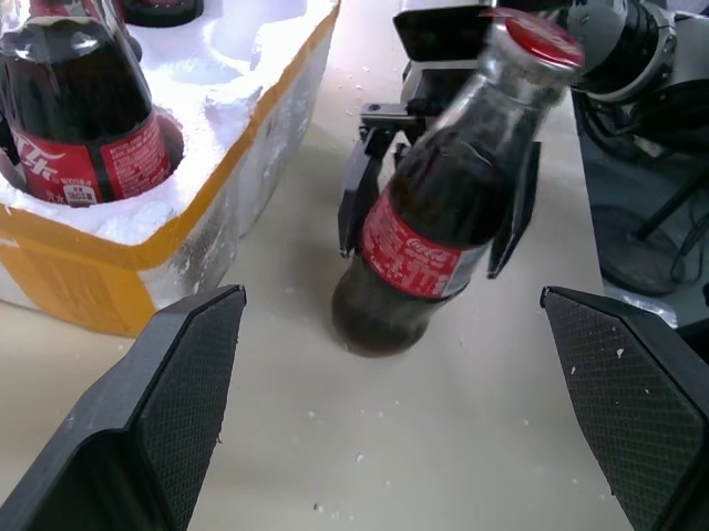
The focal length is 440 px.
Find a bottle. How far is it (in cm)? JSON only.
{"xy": [447, 201], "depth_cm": 15.2}
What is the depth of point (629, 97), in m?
0.30
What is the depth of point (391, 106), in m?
0.22
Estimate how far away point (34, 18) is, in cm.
11.9
